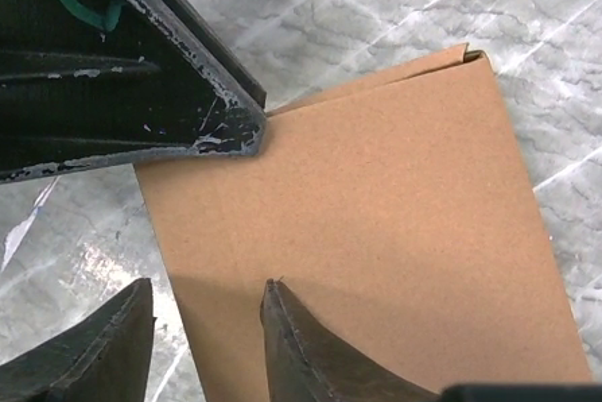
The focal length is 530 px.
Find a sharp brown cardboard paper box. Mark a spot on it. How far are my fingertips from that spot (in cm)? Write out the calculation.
Where the fingertips would meet: pixel (206, 293), depth ≈ 14.9 cm
Sharp brown cardboard paper box: pixel (384, 200), depth ≈ 15.2 cm
Ahead = object depth - fingertip depth = 15.2 - 14.9 = 0.3 cm
Right of the fingertips ≈ 5.1 cm
Down from the fingertips ≈ -2.6 cm
Distance = sqrt(ahead^2 + right^2 + down^2) = sqrt(0.3^2 + 5.1^2 + (-2.6)^2) = 5.7 cm
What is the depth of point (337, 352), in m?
0.09
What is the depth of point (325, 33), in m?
0.19
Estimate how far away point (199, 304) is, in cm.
15.8
